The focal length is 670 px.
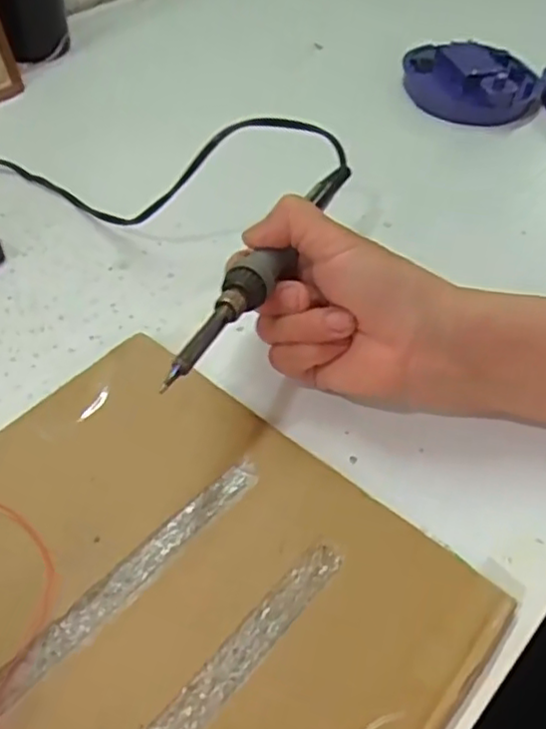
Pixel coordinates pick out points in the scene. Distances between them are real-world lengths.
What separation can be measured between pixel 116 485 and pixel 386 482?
126 millimetres

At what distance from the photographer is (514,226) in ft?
1.709

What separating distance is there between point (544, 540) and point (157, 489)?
0.177 metres

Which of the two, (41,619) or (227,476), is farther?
(227,476)

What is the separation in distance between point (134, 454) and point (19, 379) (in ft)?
0.266

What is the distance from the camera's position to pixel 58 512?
0.288m

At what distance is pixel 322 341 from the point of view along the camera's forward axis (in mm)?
316

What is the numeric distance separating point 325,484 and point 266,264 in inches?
4.17

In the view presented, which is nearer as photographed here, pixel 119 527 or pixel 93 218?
pixel 119 527

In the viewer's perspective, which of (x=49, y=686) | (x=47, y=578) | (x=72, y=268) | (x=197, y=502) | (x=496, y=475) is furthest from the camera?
(x=72, y=268)

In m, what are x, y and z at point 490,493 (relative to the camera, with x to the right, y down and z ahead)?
(0.104, 0.062, 0.324)

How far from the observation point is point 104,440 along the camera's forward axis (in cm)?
31.5

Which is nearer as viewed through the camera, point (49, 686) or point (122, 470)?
point (49, 686)

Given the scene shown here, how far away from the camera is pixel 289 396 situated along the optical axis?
1.111 feet

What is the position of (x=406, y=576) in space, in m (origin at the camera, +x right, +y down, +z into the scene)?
(0.056, 0.090, 0.284)

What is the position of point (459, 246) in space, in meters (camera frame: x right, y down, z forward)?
(0.147, -0.092, 0.535)

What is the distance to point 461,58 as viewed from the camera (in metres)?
0.563

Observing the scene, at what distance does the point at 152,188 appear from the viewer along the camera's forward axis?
40.92 inches

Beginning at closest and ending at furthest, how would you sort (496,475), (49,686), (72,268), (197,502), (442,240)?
(49,686), (197,502), (496,475), (72,268), (442,240)

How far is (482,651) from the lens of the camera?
0.267 meters

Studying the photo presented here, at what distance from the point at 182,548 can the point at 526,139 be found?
1.381 ft

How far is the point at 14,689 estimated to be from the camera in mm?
240

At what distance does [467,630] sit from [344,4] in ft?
1.941
